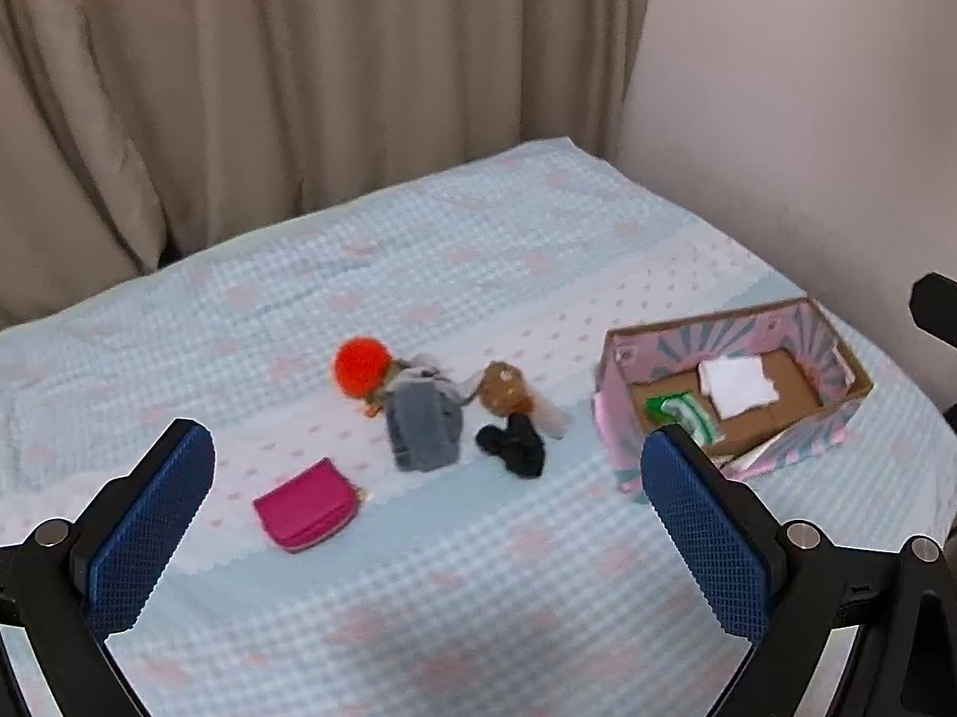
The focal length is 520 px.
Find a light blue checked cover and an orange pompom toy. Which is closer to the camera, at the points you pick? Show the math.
Light blue checked cover: pixel (481, 669), depth ≈ 36.5 cm
Orange pompom toy: pixel (362, 362), depth ≈ 60.3 cm
Comparison: 36.5 < 60.3
Answer: light blue checked cover
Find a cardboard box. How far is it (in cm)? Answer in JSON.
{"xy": [818, 377], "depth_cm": 52.1}
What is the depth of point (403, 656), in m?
0.379
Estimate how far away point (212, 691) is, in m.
0.337
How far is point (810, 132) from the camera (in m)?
0.683
